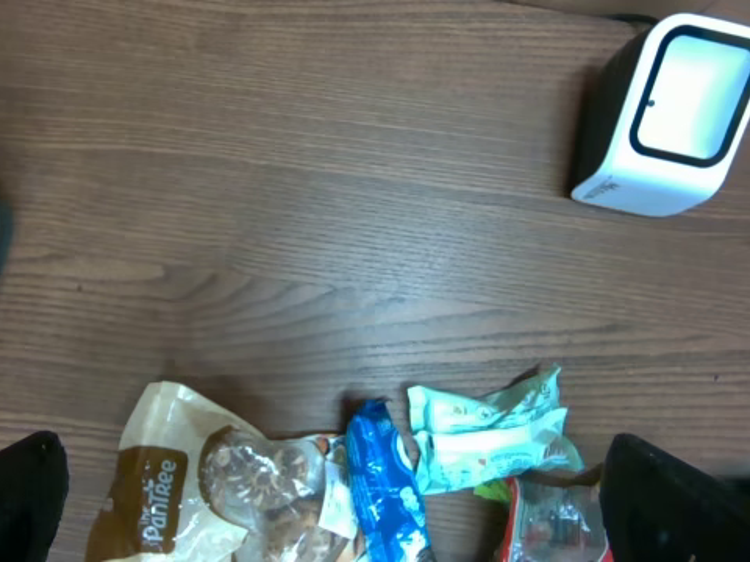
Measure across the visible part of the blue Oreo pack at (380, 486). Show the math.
Physical size ~ 4.5 cm
Edges: (352, 494), (413, 477)
Size in pixels = sqrt((413 - 352)**2 + (494 - 477)**2) = 63 px
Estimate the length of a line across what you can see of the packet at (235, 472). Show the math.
Physical size ~ 15.2 cm
Edges: (117, 472), (342, 472)
Size in pixels = 342 - 117 = 225 px
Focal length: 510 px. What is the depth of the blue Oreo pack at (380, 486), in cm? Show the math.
Distance = focal length * physical size / size in pixels = 510 * 4.5 / 63 = 36.4 cm
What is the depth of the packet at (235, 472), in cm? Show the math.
Distance = focal length * physical size / size in pixels = 510 * 15.2 / 225 = 34.5 cm
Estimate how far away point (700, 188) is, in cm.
35.9
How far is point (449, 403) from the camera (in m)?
0.368
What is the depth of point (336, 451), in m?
0.376
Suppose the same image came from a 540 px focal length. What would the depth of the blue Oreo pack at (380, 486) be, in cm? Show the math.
Distance = focal length * physical size / size in pixels = 540 * 4.5 / 63 = 38.6 cm
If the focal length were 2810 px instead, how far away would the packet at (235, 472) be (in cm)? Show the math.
Distance = focal length * physical size / size in pixels = 2810 * 15.2 / 225 = 189.8 cm
